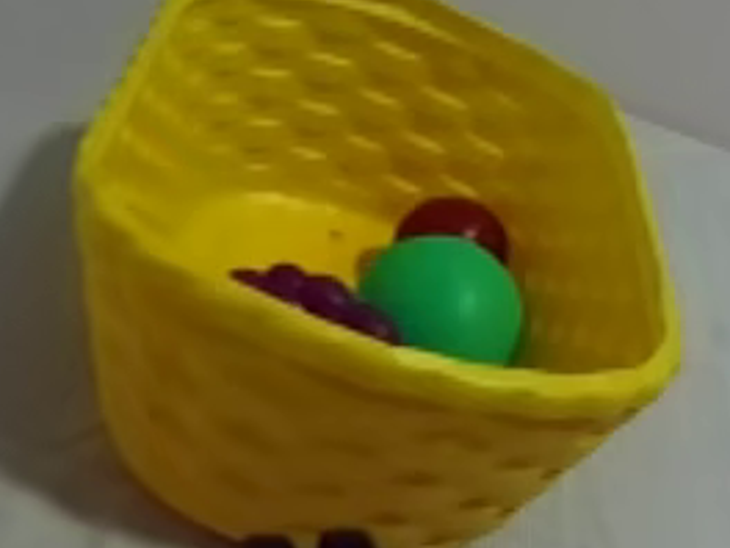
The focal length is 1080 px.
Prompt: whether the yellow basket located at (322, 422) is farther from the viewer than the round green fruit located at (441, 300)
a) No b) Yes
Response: a)

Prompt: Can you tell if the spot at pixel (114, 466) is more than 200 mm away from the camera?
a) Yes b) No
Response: a)

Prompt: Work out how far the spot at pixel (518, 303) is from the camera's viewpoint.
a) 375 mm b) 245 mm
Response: a)

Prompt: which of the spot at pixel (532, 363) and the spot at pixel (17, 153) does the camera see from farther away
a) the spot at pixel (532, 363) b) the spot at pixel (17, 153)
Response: b)

